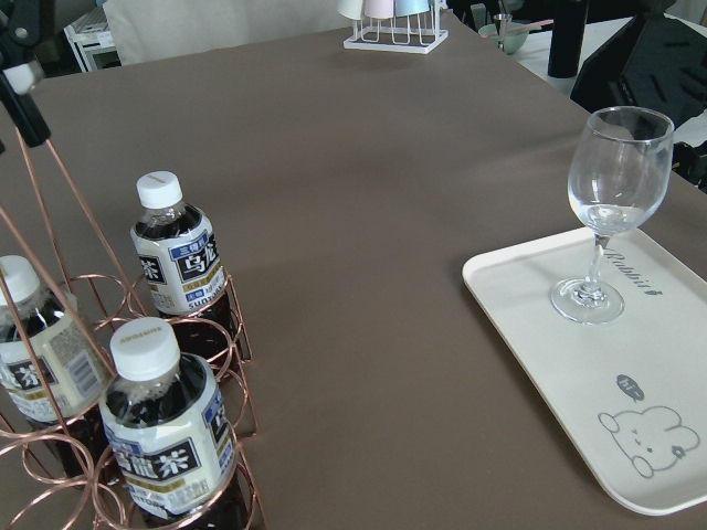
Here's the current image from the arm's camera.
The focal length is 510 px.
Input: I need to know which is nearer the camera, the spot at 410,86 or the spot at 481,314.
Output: The spot at 481,314.
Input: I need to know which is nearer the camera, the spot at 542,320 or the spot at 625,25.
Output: The spot at 542,320.
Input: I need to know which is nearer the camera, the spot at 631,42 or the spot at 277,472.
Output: The spot at 277,472.
